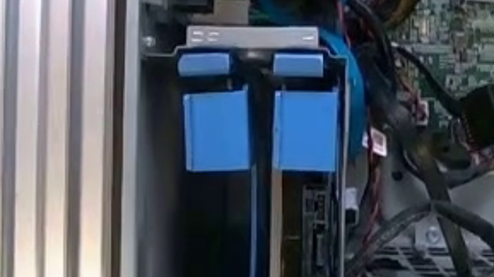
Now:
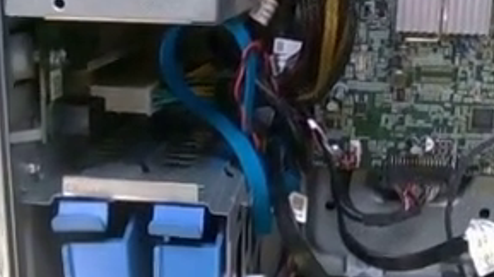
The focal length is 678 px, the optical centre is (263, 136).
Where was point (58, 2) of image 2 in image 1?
out of view
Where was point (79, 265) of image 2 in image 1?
[199, 116]
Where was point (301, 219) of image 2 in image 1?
[381, 153]
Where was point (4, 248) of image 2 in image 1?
[131, 87]
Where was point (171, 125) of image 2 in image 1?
hidden
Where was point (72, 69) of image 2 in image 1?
out of view
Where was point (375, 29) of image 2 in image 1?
out of view
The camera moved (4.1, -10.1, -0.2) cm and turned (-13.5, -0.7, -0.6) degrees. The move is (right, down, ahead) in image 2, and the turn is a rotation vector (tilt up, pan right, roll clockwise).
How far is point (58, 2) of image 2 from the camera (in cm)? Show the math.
Same point in image 1: out of view, so can't triangulate
Depth by eye: about 19.2 cm
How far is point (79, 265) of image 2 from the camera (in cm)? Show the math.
Same point in image 1: (199, 116)
Lens distortion: small
Corrected for the turn = (199, 116) rotated by (13.5, 0.7, 0.6) degrees = (206, -49)
Disparity in y = -49 - 265 = -314 px
Pixels from centre = -49 - 136 = -185 px
Depth = (focal length * move down - pixels from centre * move ahead) / disparity = (678 * (-10.1) - (-185) * (-0.2)) / (-314) = (-6847.8 - 37) / (-314) = -6884.8 / (-314) = 21.9 cm
